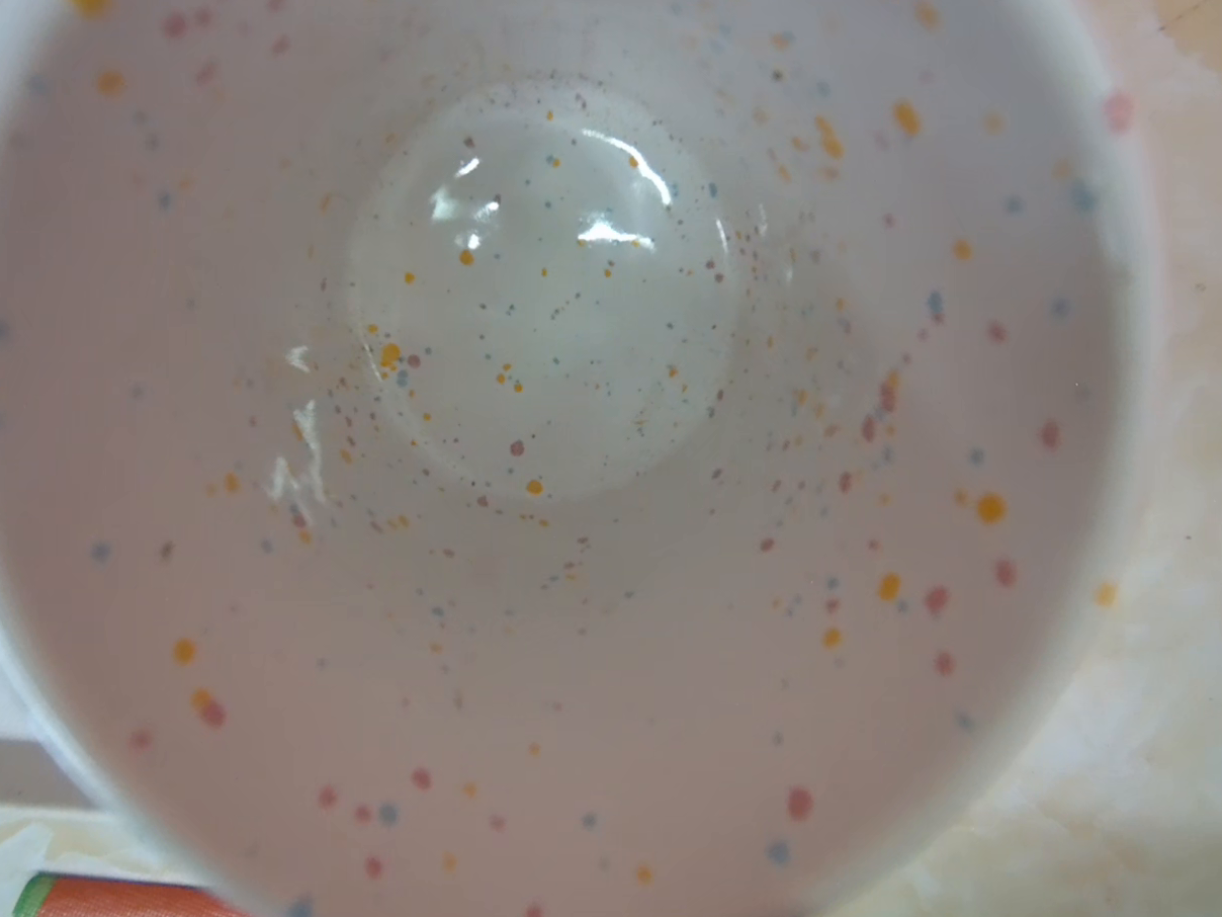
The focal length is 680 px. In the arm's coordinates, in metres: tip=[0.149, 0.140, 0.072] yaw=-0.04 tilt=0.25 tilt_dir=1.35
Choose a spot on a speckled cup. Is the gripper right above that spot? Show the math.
Speckled cup: at (533, 295)
Where the gripper would land: (552, 570)
Gap right in the picture ≈ -0.004 m
Gap up in the picture ≈ 0.061 m
Picture right, in the arm's axes = (cos(yaw), sin(yaw)) = (cos(-0.04), sin(-0.04)) = (0.999, -0.040)
Picture up, in the arm's axes = (-sin(yaw), cos(yaw)) = (0.040, 0.999)
Move = gap right * picture right + gap up * picture up = -0.004 * (0.999, -0.040) + 0.061 * (0.040, 0.999) = (-0.002, 0.061) m
New position = tip + move = (0.149, 0.140) + (-0.002, 0.061) = (0.147, 0.201) m
Length of the move = sqrt((-0.002)^2 + 0.061^2) = 0.061 m
Lined up (within 0.02 m)? 0.061 >= 0.02, so no
